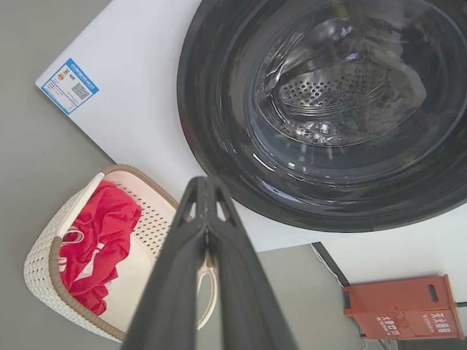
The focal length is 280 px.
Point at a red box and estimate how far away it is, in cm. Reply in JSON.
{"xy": [403, 308], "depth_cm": 120.6}
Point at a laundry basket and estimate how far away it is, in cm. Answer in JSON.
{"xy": [42, 268], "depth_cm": 35.7}
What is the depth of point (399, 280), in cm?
130.1
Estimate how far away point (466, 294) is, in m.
1.194
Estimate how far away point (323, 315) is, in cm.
116.4
